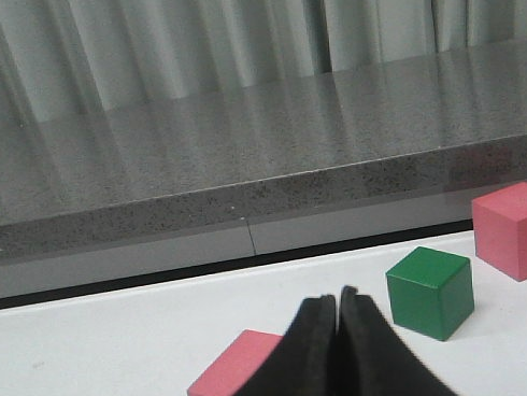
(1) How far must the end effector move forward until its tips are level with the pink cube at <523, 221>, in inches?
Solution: 12.1 inches.
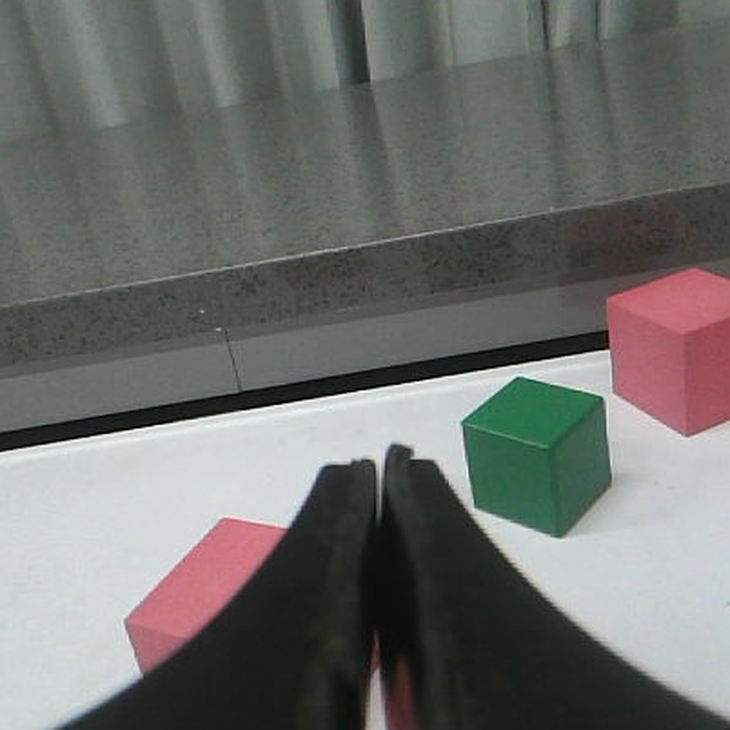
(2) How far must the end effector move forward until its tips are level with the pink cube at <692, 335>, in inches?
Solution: 12.0 inches.
